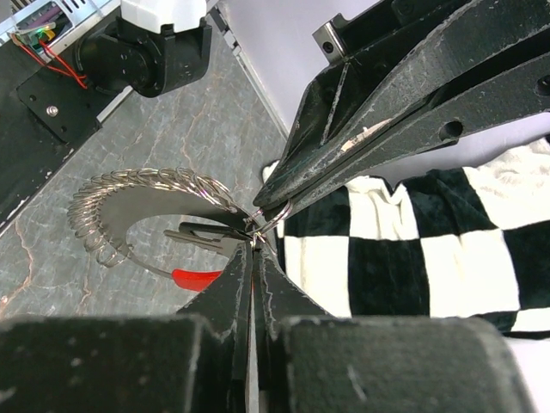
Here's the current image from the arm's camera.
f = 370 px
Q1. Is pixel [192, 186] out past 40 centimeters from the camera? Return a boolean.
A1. False

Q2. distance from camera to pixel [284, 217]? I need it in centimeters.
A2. 15.7 centimeters

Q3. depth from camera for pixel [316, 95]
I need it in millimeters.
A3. 188 millimeters

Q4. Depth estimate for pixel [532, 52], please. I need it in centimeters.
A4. 13.0 centimeters

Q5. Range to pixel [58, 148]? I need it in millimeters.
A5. 382 millimeters

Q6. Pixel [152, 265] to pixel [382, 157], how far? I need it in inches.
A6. 15.5 inches

